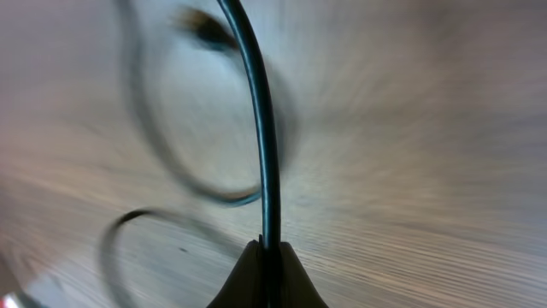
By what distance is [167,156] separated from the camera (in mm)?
236

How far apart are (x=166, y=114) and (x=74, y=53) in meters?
0.113

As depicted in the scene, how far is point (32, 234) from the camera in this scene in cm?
51.2

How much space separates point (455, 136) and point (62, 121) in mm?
359

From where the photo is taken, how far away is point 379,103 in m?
0.140

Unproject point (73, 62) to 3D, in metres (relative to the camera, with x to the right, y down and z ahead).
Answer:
(-0.181, -0.084, 0.251)

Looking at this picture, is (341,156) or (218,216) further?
(218,216)

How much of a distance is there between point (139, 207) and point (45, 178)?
0.658ft

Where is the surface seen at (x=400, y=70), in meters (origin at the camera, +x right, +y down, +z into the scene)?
(0.061, -0.039, 0.130)

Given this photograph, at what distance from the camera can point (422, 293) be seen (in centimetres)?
16.9

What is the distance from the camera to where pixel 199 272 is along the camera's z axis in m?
0.281

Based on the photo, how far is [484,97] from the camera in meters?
0.119

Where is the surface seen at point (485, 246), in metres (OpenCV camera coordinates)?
(0.111, 0.048, 0.141)

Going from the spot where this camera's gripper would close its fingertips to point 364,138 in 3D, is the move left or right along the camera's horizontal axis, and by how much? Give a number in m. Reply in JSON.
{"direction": "right", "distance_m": 0.051}

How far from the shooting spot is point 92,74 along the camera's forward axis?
24.5cm

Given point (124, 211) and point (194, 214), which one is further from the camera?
point (124, 211)

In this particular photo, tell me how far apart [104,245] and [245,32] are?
0.392 m

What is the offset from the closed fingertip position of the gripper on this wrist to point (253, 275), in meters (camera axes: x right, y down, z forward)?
(-0.004, -0.005, -0.027)

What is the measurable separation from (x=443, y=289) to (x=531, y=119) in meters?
0.106

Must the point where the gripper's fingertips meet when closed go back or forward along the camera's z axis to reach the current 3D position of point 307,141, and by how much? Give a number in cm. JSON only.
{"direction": "forward", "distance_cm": 7.3}

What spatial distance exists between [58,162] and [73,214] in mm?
84

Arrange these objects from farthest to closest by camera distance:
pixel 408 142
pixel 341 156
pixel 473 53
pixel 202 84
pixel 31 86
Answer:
pixel 31 86 > pixel 202 84 > pixel 341 156 > pixel 408 142 > pixel 473 53

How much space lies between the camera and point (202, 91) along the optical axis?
192 mm

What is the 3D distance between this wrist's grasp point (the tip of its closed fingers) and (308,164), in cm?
8.7

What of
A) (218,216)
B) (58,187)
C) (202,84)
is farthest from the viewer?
(58,187)

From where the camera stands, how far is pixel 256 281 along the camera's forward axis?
2.70 inches

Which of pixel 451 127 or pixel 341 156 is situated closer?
pixel 451 127
